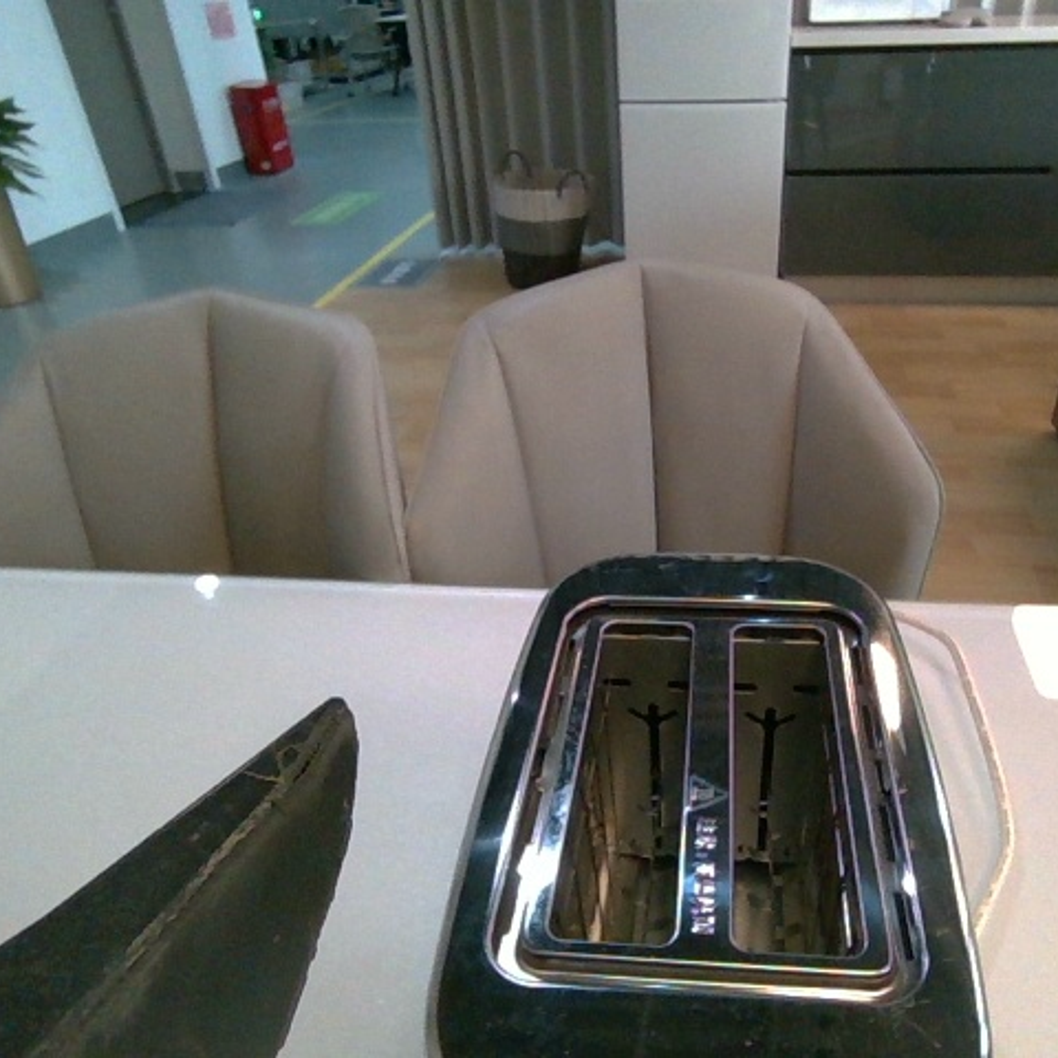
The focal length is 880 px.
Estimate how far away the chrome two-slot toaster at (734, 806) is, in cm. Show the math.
True size ≈ 15.2 cm
Edges: (477, 806), (946, 806)
Size in the image = 946 - 477 = 469 px
Depth = focal length × true size / size in the image = 880 × 15.2 / 469 = 28.5 cm
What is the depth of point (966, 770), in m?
0.539
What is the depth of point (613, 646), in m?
0.369
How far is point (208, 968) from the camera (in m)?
0.072
